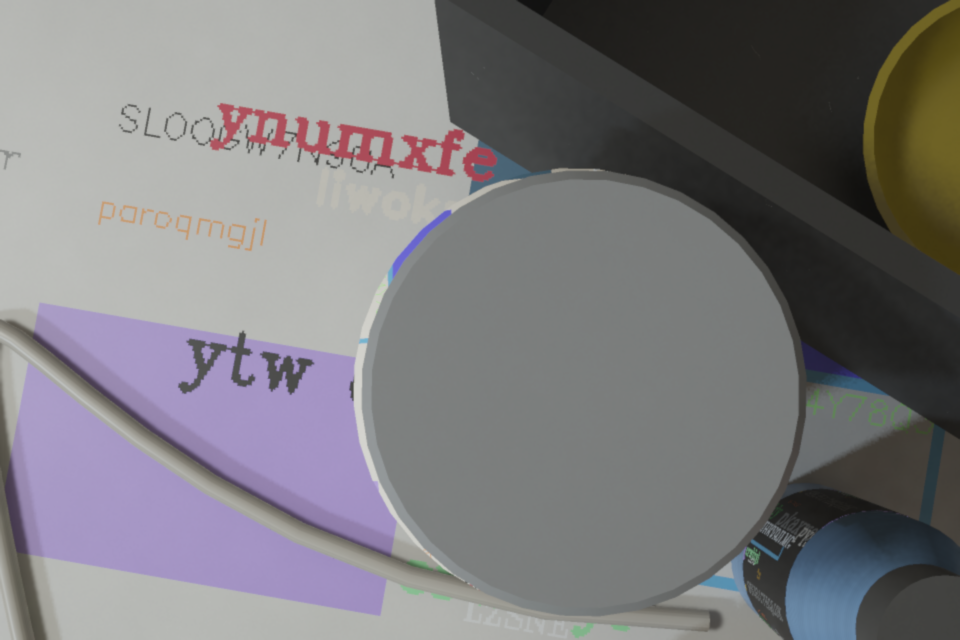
From where the picture was taken, the jar at 580,392 is about 0.190 m away.
Comparing how far the surface at 454,533 and the surface at 852,523 are from the camera, the farther is the surface at 852,523.
The camera's distance to the surface at 892,151 is greater than its distance to the surface at 654,429 by 0.132 m.
The depth of the surface at 771,524 is 0.302 m.
